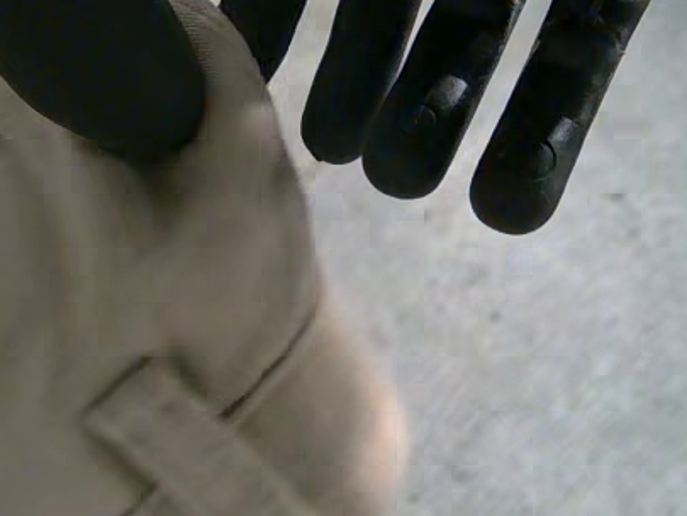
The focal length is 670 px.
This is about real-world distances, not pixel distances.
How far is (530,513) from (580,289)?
0.876ft

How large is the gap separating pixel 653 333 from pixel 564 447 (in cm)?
19.2

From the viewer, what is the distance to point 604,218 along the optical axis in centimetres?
85.2

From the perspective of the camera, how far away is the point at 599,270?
0.807 meters

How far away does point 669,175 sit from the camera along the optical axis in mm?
915

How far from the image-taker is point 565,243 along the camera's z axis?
2.685ft

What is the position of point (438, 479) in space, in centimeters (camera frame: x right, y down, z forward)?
(8.8, 20.5, 64.0)

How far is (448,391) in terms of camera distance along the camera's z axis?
688 millimetres

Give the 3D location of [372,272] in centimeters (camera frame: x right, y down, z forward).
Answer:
(3.1, 1.5, 74.1)

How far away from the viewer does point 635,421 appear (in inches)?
28.13

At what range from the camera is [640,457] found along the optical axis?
2.282 feet

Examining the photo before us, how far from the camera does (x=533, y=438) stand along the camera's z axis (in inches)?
26.83

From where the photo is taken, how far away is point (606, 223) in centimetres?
84.7

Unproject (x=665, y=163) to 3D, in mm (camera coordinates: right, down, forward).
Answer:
(440, -130, 926)
